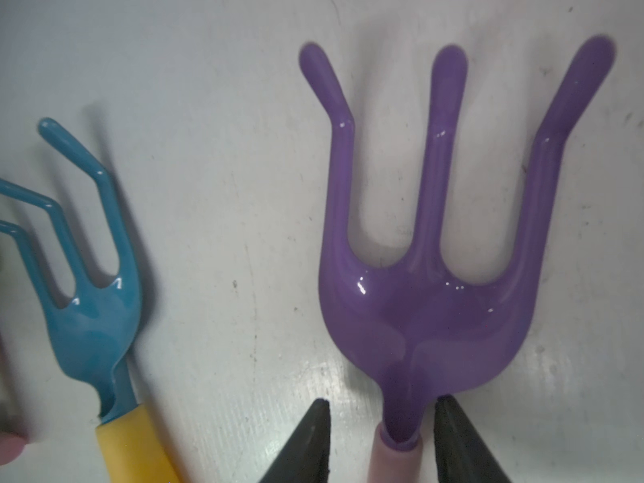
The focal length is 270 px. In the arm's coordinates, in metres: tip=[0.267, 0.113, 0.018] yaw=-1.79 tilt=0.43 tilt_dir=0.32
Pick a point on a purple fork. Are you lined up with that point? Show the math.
Purple fork: at (424, 317)
Where the gripper would land: (366, 394)
Gap right in the image ~ 0.020 m
Gap up in the image ~ 0.032 m
Image right, in the arm's axes = (cos(yaw), sin(yaw)) = (cos(-1.79), sin(-1.79)) = (-0.217, -0.976)
Image up, in the arm's axes = (-sin(yaw), cos(yaw)) = (0.976, -0.217)
Move = gap right * image right + gap up * image up = 0.020 * (-0.217, -0.976) + 0.032 * (0.976, -0.217) = (0.027, -0.026) m
Target = tip + move = (0.267, 0.113) + (0.027, -0.026) = (0.294, 0.087) m
Distance to move = sqrt(0.027**2 + (-0.026)**2) = 0.037 m
Lined up (within 0.02 m)? 0.037 >= 0.02, so no
